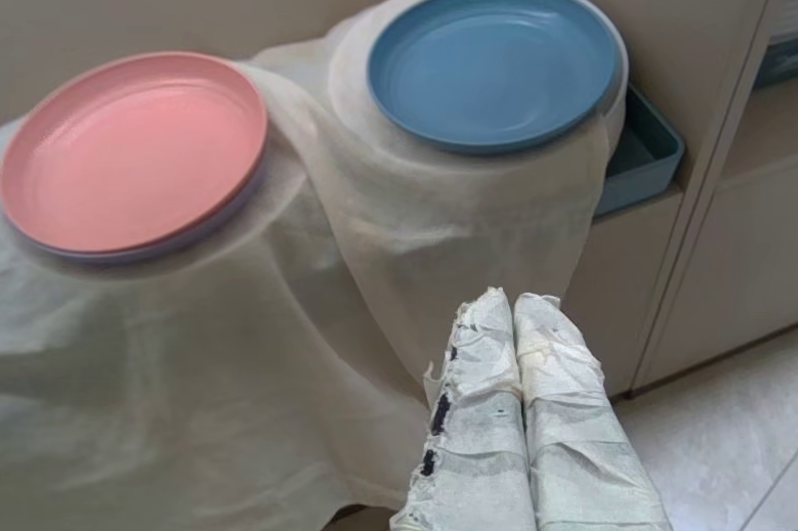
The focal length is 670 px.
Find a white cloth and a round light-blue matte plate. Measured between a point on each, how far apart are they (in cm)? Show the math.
White cloth: at (97, 442), depth: about 46.1 cm
Round light-blue matte plate: at (493, 60), depth: about 55.3 cm
Offset in the image plane: about 41.5 cm
Depth offset = 55.3 - 46.1 = 9.2 cm
Distance = sqrt(offset in the image plane^2 + depth offset^2) = sqrt(41.5^2 + 9.2^2) = 42.5 cm
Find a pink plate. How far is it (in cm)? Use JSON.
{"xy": [133, 152], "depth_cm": 50.1}
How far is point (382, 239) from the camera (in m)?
0.49
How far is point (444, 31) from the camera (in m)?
0.57
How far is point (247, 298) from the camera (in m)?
0.46
